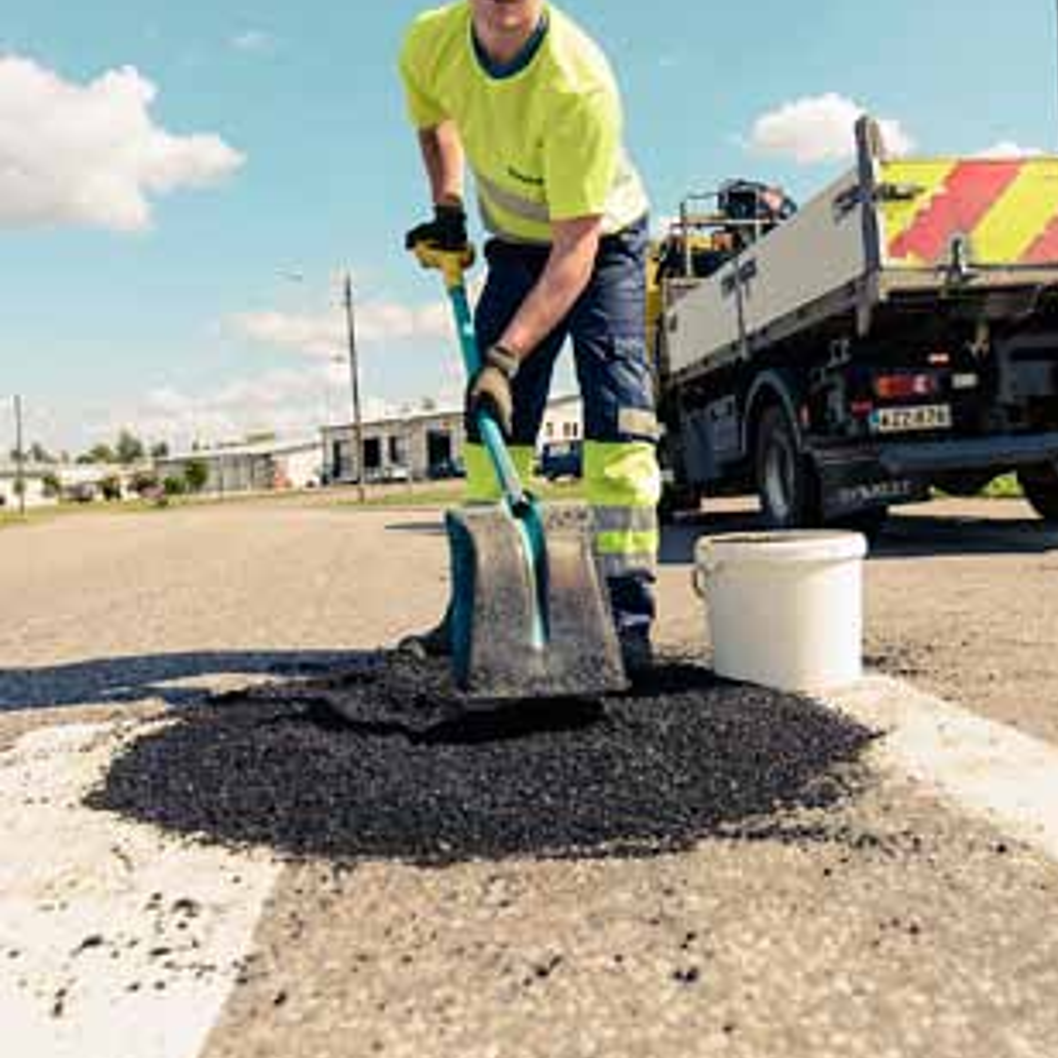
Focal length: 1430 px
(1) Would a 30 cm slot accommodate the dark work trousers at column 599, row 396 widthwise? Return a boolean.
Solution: False
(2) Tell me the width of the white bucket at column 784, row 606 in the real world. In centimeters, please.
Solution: Approximately 35.7 cm
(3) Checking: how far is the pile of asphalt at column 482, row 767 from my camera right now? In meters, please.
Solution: Approximately 2.194 m
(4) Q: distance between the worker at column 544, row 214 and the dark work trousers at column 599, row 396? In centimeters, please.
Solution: Approximately 42.4 cm
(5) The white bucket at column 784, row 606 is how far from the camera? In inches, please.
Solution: Approximately 109.9 in
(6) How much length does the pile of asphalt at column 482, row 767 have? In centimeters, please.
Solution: Approximately 118.3 cm
